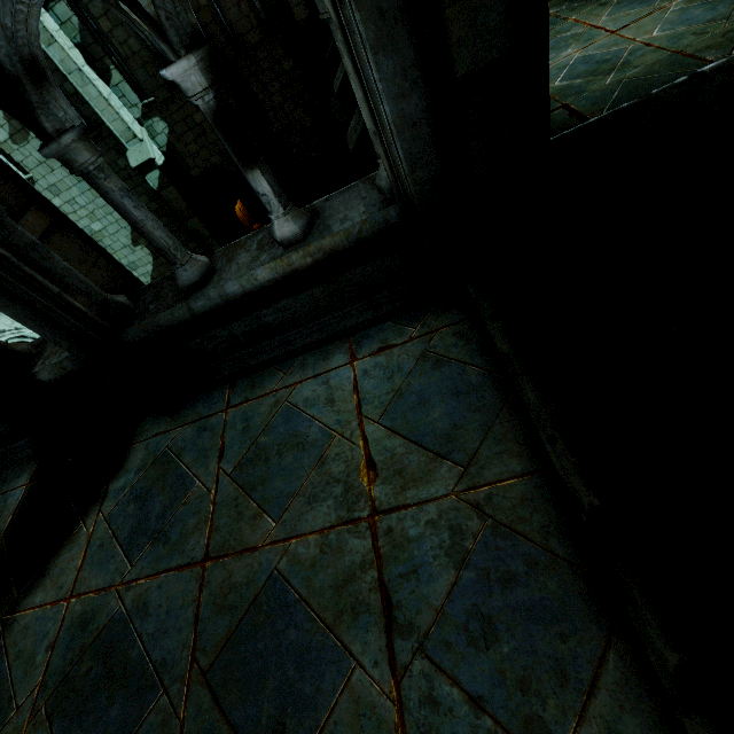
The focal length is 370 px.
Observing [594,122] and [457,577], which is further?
[594,122]

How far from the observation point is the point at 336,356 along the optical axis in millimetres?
3441

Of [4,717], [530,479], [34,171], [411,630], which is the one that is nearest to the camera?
[411,630]

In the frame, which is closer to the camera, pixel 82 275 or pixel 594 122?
pixel 594 122

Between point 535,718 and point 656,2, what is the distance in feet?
19.8

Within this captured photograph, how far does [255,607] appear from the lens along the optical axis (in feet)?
7.89

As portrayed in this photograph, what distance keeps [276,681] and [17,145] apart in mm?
16647

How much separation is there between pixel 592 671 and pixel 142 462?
12.6 ft

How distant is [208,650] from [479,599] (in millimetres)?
1775

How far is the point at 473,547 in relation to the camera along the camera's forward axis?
6.93 ft

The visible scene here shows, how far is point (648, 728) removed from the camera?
1502 mm

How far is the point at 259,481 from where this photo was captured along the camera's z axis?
297cm

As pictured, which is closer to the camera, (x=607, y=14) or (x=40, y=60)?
(x=40, y=60)

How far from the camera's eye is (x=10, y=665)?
114 inches

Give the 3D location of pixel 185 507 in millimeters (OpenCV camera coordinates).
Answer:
(-1541, 1191, 3111)

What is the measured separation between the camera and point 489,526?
2.14 meters

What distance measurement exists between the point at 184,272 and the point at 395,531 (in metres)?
2.61

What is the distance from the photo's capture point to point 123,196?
2613mm

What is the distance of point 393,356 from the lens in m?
3.17

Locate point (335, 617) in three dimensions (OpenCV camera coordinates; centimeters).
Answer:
(-19, 149, 219)

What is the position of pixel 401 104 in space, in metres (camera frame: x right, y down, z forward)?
(0.20, -1.51, 2.12)

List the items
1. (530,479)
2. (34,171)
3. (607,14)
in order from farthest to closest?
(34,171)
(607,14)
(530,479)

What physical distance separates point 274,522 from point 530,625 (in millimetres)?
1736
